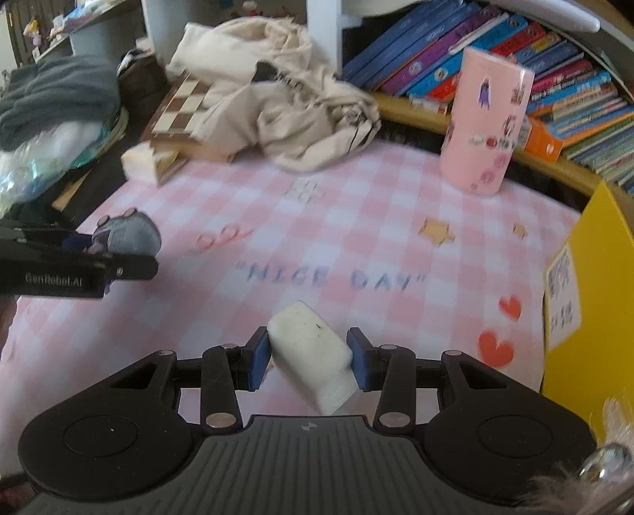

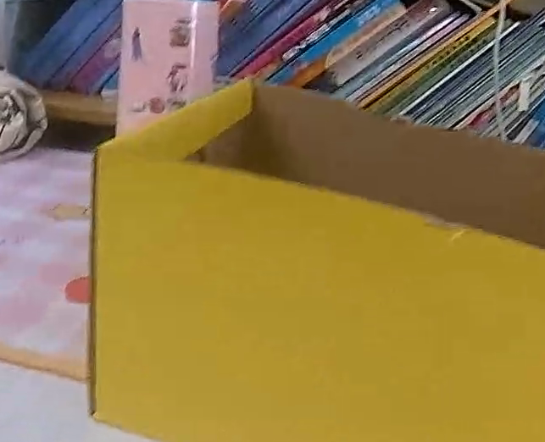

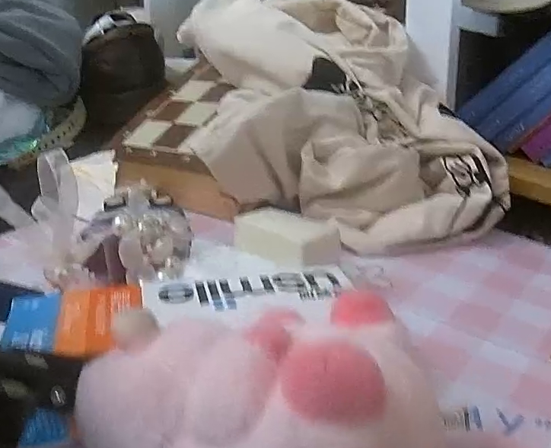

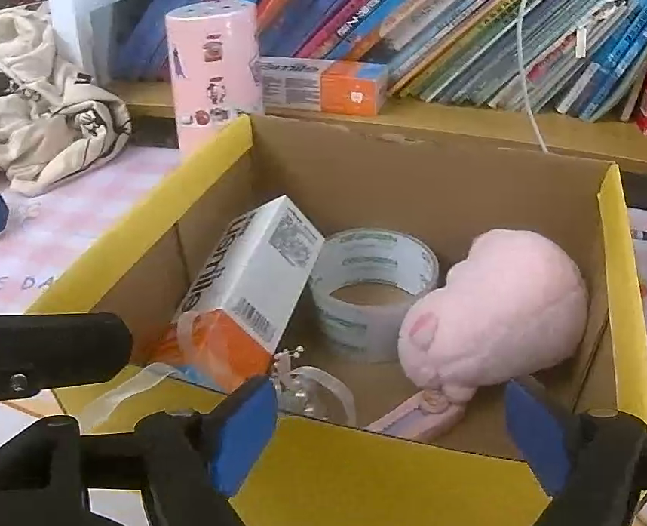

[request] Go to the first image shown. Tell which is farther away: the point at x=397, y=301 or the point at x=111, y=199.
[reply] The point at x=111, y=199
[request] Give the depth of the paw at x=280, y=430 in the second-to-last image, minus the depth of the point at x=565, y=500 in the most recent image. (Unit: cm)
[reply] 6.0 centimetres
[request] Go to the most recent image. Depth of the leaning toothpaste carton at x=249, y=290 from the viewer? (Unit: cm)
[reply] 29.5 centimetres
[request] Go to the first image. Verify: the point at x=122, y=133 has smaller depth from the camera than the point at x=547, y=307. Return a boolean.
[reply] False
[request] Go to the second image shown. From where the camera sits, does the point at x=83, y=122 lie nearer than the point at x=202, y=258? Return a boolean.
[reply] False
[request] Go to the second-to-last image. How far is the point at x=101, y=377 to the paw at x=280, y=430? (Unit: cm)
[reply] 5.3 centimetres
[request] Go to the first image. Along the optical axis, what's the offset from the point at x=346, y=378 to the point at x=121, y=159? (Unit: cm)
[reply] 22.1 centimetres
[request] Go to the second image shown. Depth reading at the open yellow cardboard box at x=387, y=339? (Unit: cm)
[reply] 20.8 centimetres
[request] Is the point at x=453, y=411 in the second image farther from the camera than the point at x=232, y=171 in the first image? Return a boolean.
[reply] False
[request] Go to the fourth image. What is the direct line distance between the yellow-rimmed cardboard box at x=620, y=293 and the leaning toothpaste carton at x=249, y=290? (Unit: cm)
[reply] 18.3 centimetres
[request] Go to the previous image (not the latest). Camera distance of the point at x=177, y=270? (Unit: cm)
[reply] 28.2 centimetres
